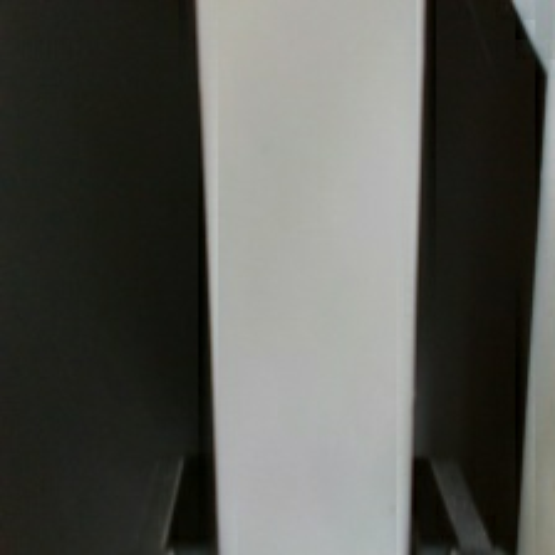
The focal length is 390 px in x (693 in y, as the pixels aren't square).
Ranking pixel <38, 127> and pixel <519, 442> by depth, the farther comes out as pixel <519, 442>.
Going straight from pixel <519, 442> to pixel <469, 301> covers 0.028 meters.
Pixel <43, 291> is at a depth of 0.086 meters.
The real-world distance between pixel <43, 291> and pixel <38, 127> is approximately 0.020 meters.
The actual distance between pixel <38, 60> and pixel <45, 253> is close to 0.023 meters.
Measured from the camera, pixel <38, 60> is 0.080 meters away.
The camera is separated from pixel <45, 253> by 0.085 meters.
